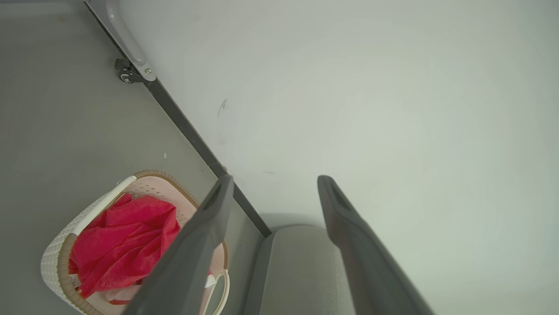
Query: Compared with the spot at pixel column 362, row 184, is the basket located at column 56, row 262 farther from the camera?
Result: No
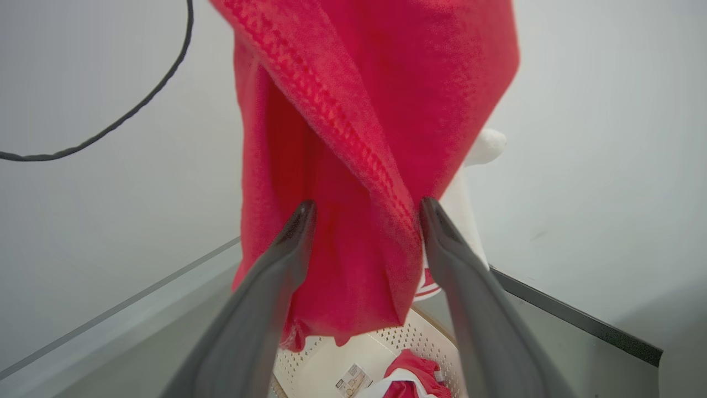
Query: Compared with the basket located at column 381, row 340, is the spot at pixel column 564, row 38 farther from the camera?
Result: No
